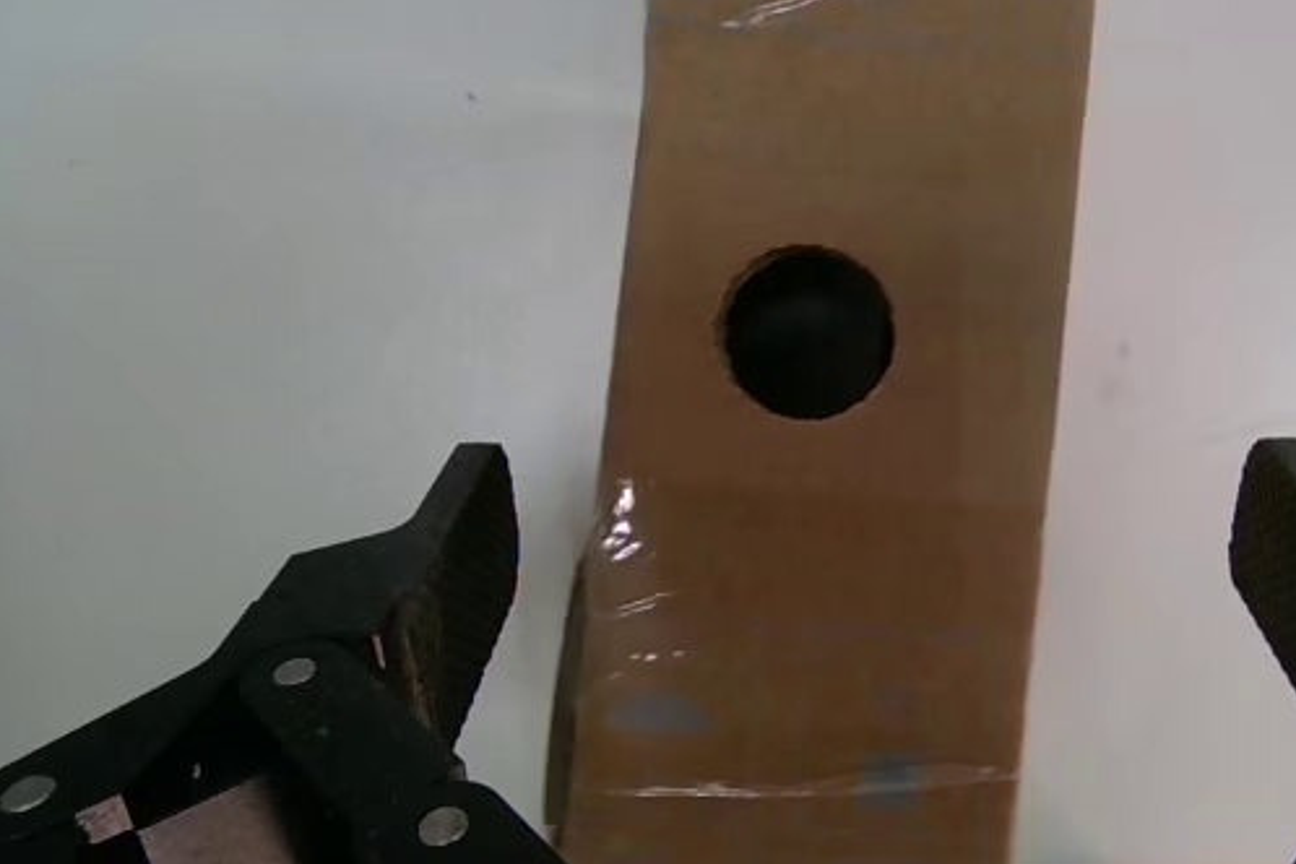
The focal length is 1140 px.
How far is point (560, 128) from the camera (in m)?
0.357
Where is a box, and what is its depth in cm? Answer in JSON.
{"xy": [797, 641], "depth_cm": 14.4}
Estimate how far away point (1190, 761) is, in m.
0.363
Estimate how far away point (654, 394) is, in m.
0.142
